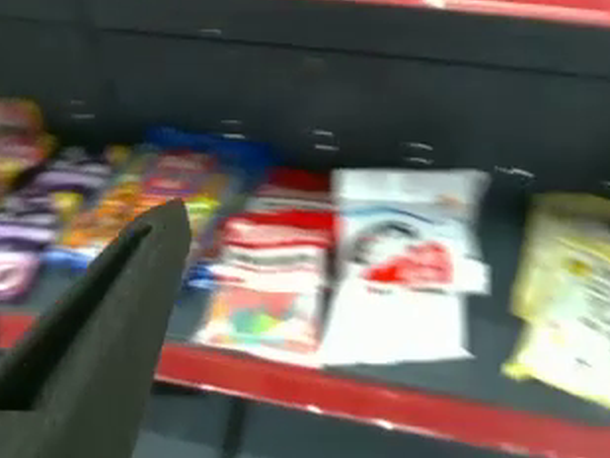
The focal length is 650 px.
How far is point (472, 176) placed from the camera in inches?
28.10

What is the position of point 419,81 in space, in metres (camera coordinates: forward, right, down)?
(0.720, 0.130, -0.162)

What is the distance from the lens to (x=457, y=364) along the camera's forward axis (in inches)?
24.00

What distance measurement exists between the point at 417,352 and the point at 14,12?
63.0 centimetres

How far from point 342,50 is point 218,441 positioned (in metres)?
0.646

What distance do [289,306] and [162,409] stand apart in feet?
1.777

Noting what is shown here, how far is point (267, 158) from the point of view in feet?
2.773

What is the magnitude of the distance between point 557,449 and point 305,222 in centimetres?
33.9

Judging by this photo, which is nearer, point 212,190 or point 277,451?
point 212,190

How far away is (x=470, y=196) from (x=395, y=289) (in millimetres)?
156

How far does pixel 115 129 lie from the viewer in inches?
36.61

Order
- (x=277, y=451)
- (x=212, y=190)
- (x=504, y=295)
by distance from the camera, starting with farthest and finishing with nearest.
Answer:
1. (x=277, y=451)
2. (x=212, y=190)
3. (x=504, y=295)

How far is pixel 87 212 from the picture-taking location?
780 mm

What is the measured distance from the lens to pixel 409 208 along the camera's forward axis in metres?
0.704

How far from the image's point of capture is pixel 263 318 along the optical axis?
0.656 metres

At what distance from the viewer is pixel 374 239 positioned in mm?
677

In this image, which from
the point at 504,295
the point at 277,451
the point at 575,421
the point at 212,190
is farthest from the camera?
the point at 277,451

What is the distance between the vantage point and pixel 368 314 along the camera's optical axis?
2.088ft

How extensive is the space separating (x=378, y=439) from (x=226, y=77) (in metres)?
0.587

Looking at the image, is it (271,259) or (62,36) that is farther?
(62,36)

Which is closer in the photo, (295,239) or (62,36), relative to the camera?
(295,239)

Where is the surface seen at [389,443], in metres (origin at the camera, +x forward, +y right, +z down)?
(1.005, 0.136, 0.334)

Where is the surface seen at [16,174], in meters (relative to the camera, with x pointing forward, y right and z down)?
(0.889, -0.359, -0.068)
